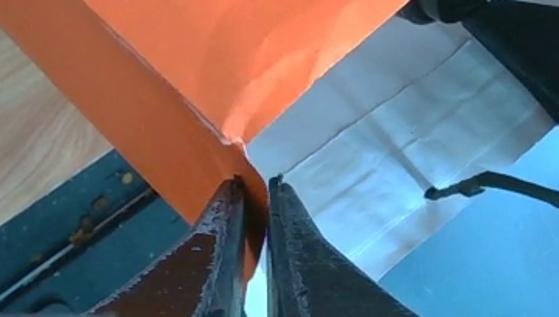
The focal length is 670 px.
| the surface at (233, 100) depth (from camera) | 11 centimetres. |
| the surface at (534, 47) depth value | 25 centimetres. |
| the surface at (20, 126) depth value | 35 centimetres. |
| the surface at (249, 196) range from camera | 13 centimetres. |
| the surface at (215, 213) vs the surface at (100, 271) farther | The surface at (100, 271). |
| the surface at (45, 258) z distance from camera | 38 centimetres. |
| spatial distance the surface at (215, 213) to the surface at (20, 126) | 27 centimetres. |
